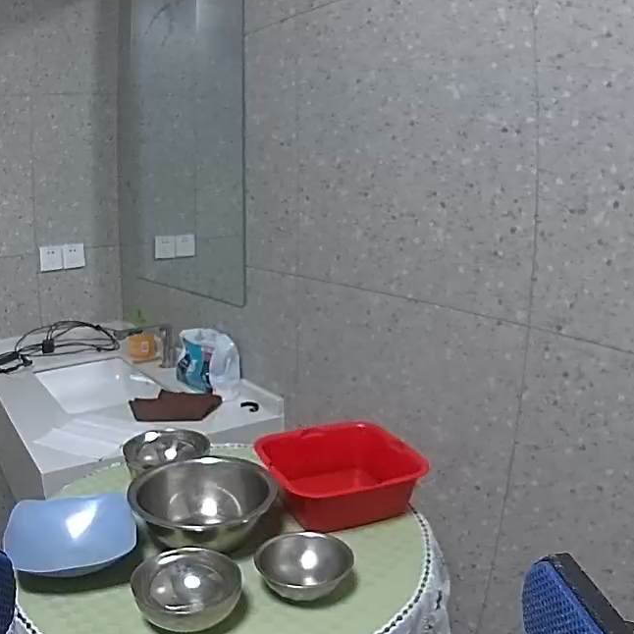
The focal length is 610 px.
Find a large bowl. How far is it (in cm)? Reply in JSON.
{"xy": [203, 503], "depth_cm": 86.0}
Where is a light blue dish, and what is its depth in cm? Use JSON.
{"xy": [71, 533], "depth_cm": 74.5}
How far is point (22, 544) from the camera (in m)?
0.720
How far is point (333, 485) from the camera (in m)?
0.974
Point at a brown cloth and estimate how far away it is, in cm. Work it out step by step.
Position in the image: (174, 407)
Endpoints: (129, 406), (219, 406)
Size in the image = 219 − 129 = 90 px
True size ≈ 23.4 cm
Depth = focal length × true size ÷ size in the image = 610 × 23.4 ÷ 90 = 158.6 cm
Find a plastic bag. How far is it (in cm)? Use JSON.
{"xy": [211, 361], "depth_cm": 158.3}
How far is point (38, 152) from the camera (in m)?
1.998
